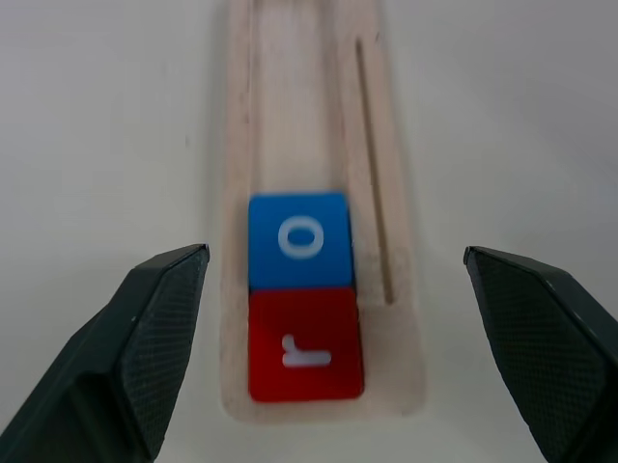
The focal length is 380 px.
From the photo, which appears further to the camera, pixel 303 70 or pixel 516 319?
pixel 303 70

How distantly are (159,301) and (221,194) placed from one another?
6.9cm

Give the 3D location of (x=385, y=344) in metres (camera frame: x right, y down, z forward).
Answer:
(0.023, 0.033, 0.113)

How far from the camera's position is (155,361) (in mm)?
68

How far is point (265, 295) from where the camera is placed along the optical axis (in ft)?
0.353

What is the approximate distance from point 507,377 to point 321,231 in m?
0.060

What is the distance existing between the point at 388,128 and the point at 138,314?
0.107 metres

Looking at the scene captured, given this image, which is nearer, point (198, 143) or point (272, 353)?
point (272, 353)

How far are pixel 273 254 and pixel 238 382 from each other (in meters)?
0.039

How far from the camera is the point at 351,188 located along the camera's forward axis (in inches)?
5.07

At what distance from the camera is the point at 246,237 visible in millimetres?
127

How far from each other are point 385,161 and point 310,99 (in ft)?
0.126

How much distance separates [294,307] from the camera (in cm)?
10.6

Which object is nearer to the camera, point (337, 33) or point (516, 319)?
point (516, 319)

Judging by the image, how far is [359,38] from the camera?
5.92 inches

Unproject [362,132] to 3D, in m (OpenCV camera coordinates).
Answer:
(0.019, -0.036, 0.136)

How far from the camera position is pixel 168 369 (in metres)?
0.073

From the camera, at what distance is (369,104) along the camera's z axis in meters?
0.140

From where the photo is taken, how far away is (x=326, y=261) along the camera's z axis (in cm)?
11.0

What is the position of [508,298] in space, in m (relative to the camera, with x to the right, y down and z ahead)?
(0.043, 0.014, 0.081)
